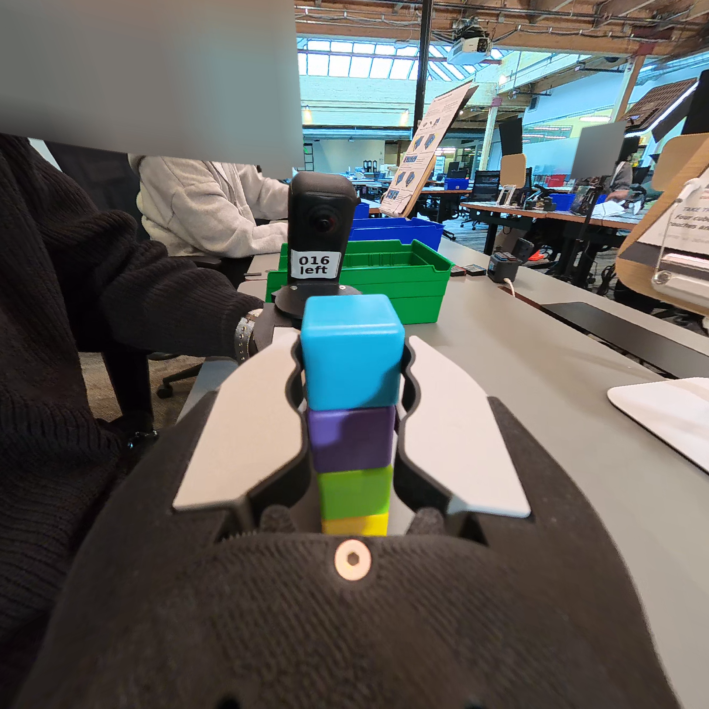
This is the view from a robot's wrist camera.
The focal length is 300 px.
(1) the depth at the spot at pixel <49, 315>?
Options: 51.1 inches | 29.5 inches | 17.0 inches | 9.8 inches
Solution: 9.8 inches
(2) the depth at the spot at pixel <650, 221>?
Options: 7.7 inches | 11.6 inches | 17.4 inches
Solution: 11.6 inches
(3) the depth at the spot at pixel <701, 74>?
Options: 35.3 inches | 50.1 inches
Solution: 50.1 inches
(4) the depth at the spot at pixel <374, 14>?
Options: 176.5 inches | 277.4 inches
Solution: 176.5 inches
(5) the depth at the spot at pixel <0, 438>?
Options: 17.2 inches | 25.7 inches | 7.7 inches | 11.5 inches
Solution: 7.7 inches
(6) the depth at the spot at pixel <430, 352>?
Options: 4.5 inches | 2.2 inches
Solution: 4.5 inches
